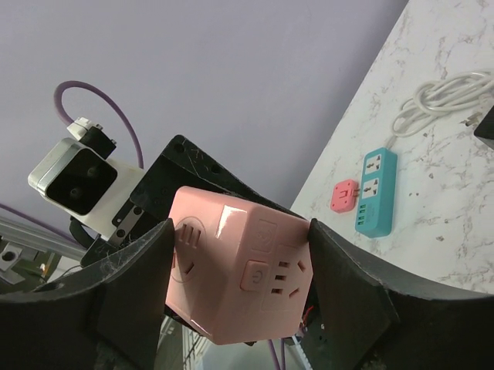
Relative to the gripper, the teal power strip at (376, 198) is on the right.
The separation between the fingertips and the black cube adapter at (484, 131) measures 14.0 inches.
The gap between the jaw tips and the small pink adapter at (241, 277) is about 1.1 inches.
For the fingertips to be even with the teal power strip at (376, 198), the arm must advance 8.9 inches.
